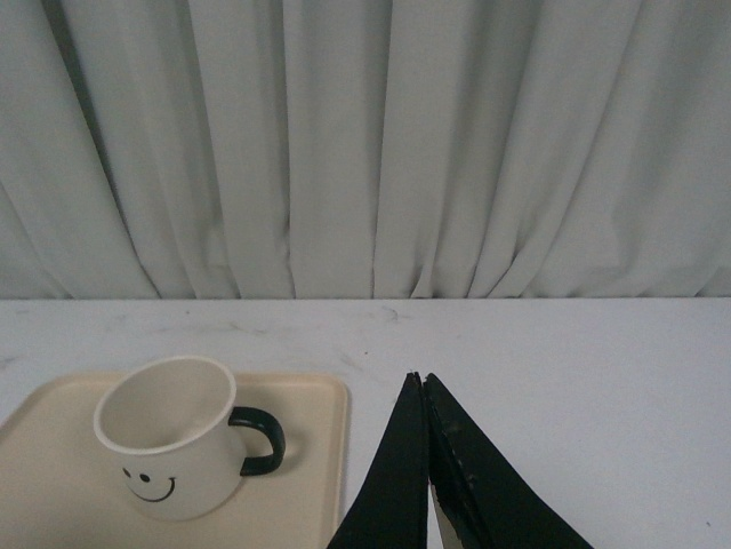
**Is the mug too wide for the fingers, given they open to 6 cm?**
yes

**left or right: which way must the handle shift to be centred horizontally in the frame?**
right

